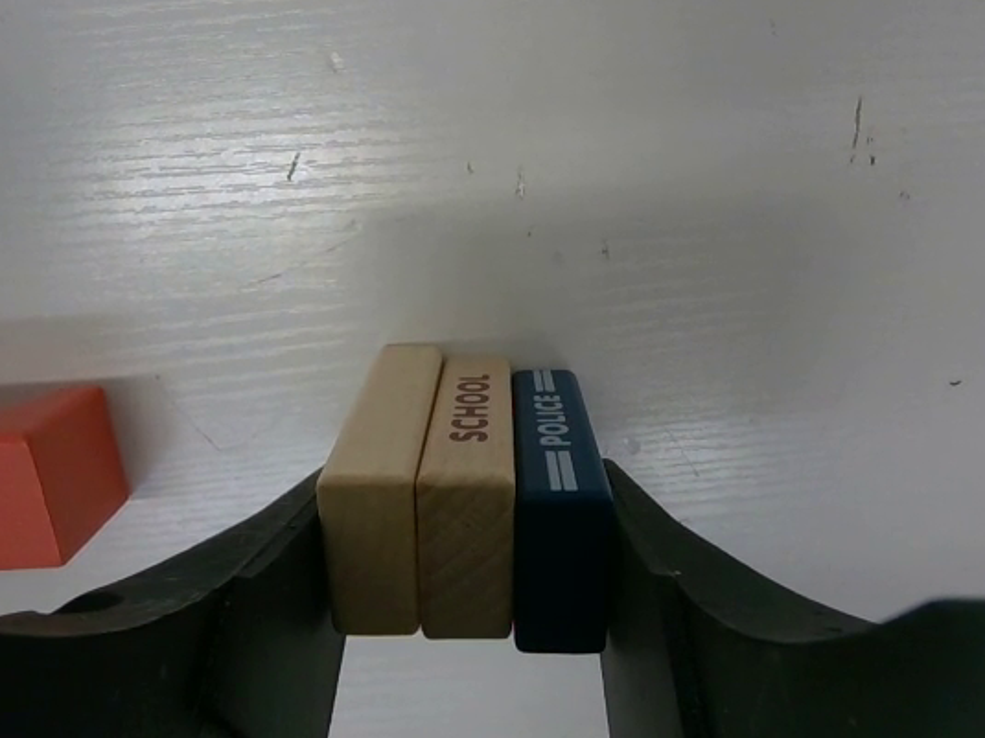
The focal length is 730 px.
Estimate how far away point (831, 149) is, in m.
0.149
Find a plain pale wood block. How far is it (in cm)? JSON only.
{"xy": [369, 475], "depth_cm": 10.6}
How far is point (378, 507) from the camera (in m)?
0.107
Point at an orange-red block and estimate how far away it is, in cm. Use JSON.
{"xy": [10, 488], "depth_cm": 13.7}
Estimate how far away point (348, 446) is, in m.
0.115
